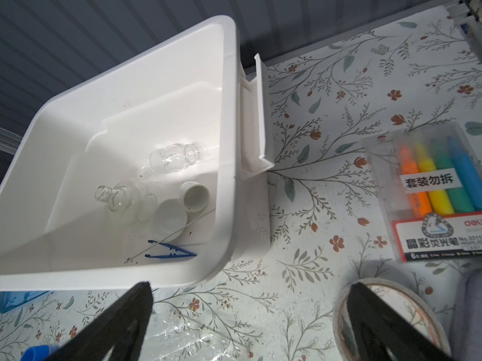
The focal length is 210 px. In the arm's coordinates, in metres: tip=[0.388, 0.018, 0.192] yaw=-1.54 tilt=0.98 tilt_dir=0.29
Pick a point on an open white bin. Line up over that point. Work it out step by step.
Open white bin: pixel (224, 158)
Going straight down, the gripper lands at: (300, 289)
Gap right in the picture ≈ -0.019 m
Gap up in the picture ≈ 0.077 m
Picture right, in the arm's axes = (cos(yaw), sin(yaw)) = (cos(-1.54), sin(-1.54)) = (0.031, -1.000)
Picture up, in the arm's axes = (-sin(yaw), cos(yaw)) = (1.000, 0.031)
Move = gap right · picture right + gap up · picture up = -0.019 · (0.031, -1.000) + 0.077 · (1.000, 0.031) = (0.076, 0.021) m
Target = tip + move = (0.388, 0.018) + (0.076, 0.021) = (0.464, 0.039) m
Length of the move = √(0.076² + 0.021²) = 0.079 m
Lined up already (within 0.02 m)? 0.079 ≥ 0.02, so no
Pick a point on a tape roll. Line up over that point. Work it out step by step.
Tape roll: pixel (434, 323)
Going straight down, the gripper lands at: (300, 289)
Gap right in the picture ≈ 0.114 m
Gap up in the picture ≈ -0.025 m
Picture right, in the arm's axes = (cos(yaw), sin(yaw)) = (cos(-1.54), sin(-1.54)) = (0.031, -1.000)
Picture up, in the arm's axes = (-sin(yaw), cos(yaw)) = (1.000, 0.031)
Move = gap right · picture right + gap up · picture up = 0.114 · (0.031, -1.000) + (-0.025) · (1.000, 0.031) = (-0.021, -0.115) m
Target = tip + move = (0.388, 0.018) + (-0.021, -0.115) = (0.367, -0.097) m
Length of the move = √((-0.021)² + (-0.115)²) = 0.117 m
Lined up already (within 0.02 m)? 0.117 ≥ 0.02, so no
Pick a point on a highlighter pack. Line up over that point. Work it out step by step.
Highlighter pack: pixel (442, 189)
Going straight down, the gripper lands at: (300, 289)
Gap right in the picture ≈ 0.161 m
Gap up in the picture ≈ 0.087 m
Picture right, in the arm's axes = (cos(yaw), sin(yaw)) = (cos(-1.54), sin(-1.54)) = (0.031, -1.000)
Picture up, in the arm's axes = (-sin(yaw), cos(yaw)) = (1.000, 0.031)
Move = gap right · picture right + gap up · picture up = 0.161 · (0.031, -1.000) + 0.087 · (1.000, 0.031) = (0.092, -0.158) m
Target = tip + move = (0.388, 0.018) + (0.092, -0.158) = (0.480, -0.140) m
Length of the move = √(0.092² + (-0.158)²) = 0.183 m
Lined up already (within 0.02 m)? 0.183 ≥ 0.02, so no
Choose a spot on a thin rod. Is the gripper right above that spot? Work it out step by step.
Thin rod: pixel (174, 235)
Going straight down, the gripper lands at: (300, 289)
Gap right in the picture ≈ -0.191 m
Gap up in the picture ≈ 0.075 m
Picture right, in the arm's axes = (cos(yaw), sin(yaw)) = (cos(-1.54), sin(-1.54)) = (0.031, -1.000)
Picture up, in the arm's axes = (-sin(yaw), cos(yaw)) = (1.000, 0.031)
Move = gap right · picture right + gap up · picture up = -0.191 · (0.031, -1.000) + 0.075 · (1.000, 0.031) = (0.069, 0.193) m
Target = tip + move = (0.388, 0.018) + (0.069, 0.193) = (0.457, 0.211) m
Length of the move = √(0.069² + 0.193²) = 0.205 m
Lined up (within 0.02 m)? 0.205 ≥ 0.02, so no
